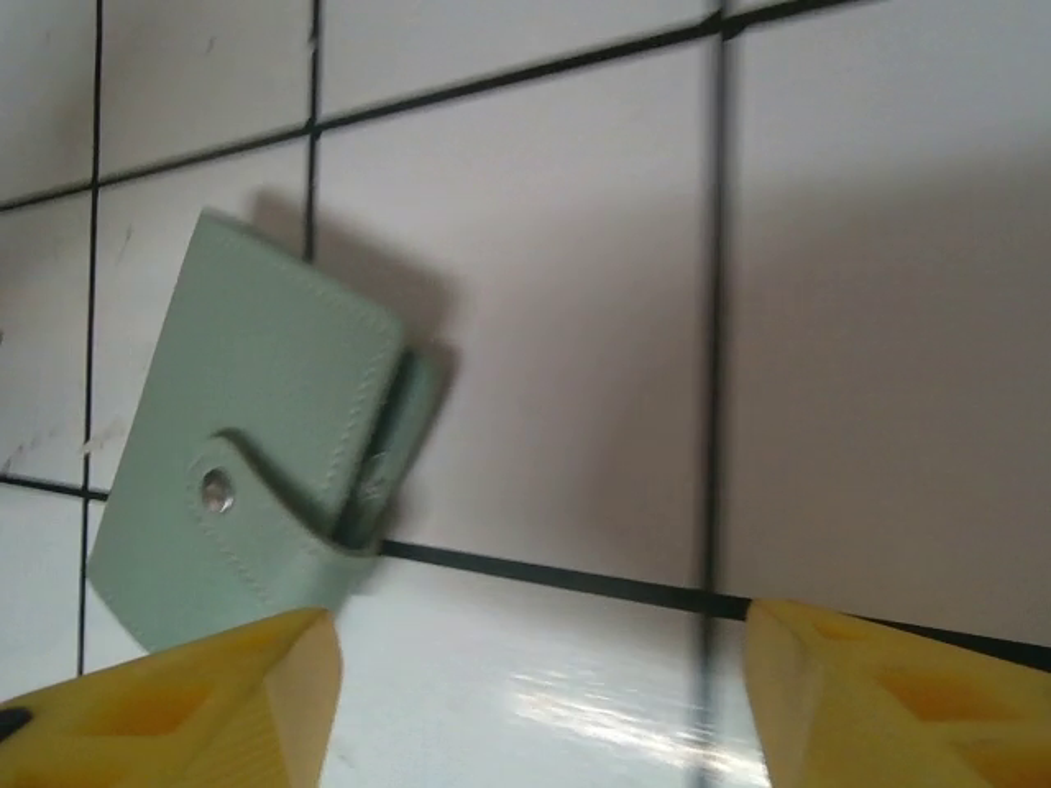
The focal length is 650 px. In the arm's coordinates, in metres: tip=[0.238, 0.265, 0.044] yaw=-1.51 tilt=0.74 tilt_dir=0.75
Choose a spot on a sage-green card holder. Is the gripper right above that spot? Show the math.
Sage-green card holder: pixel (286, 406)
Going straight down, the gripper lands at: (619, 598)
Gap right in the picture ≈ -0.067 m
Gap up in the picture ≈ 0.038 m
Picture right, in the arm's axes = (cos(yaw), sin(yaw)) = (cos(-1.51), sin(-1.51)) = (0.061, -0.998)
Picture up, in the arm's axes = (-sin(yaw), cos(yaw)) = (0.998, 0.061)
Move = gap right * picture right + gap up * picture up = -0.067 * (0.061, -0.998) + 0.038 * (0.998, 0.061) = (0.034, 0.069) m
New position = tip + move = (0.238, 0.265) + (0.034, 0.069) = (0.272, 0.334) m
Length of the move = sqrt(0.034^2 + 0.069^2) = 0.077 m
Lined up (within 0.02 m)? 0.077 >= 0.02, so no
